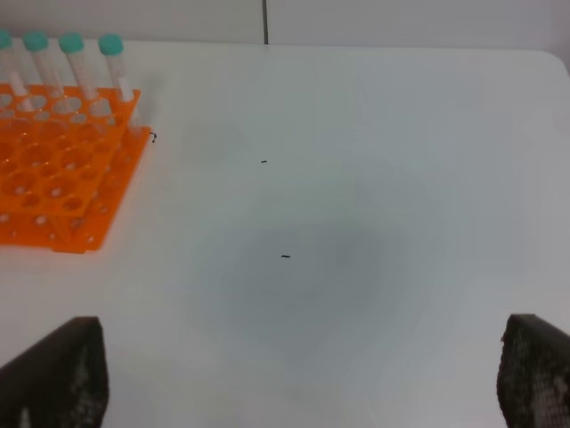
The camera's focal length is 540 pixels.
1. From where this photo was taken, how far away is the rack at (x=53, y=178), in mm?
Around 449 mm
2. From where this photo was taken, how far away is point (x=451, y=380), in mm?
Around 397 mm
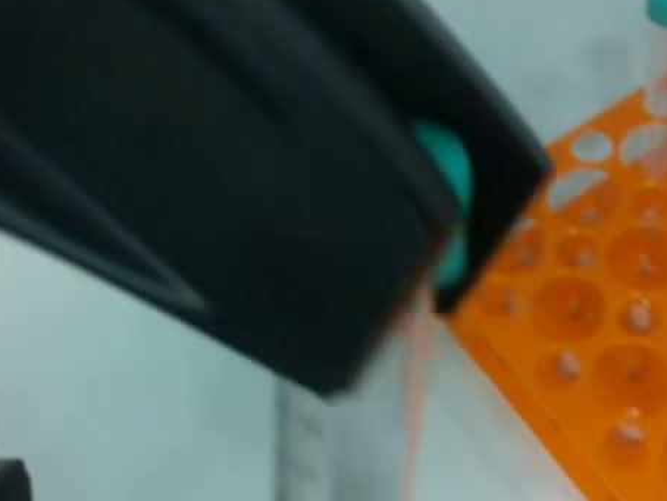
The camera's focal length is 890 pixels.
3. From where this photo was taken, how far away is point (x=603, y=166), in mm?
Around 373 mm
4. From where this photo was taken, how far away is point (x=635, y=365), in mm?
Around 336 mm
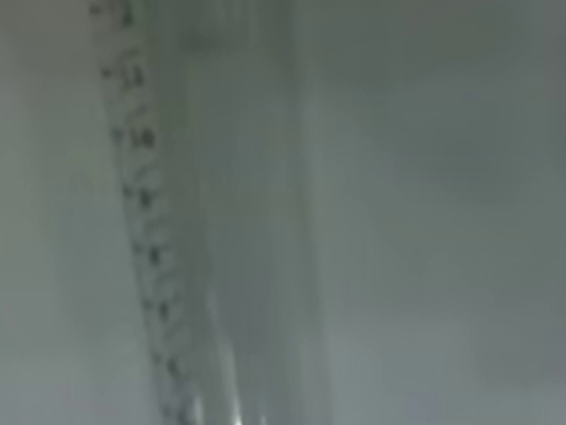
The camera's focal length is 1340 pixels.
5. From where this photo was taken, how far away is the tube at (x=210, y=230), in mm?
Around 152 mm
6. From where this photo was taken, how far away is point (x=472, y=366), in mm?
Around 157 mm
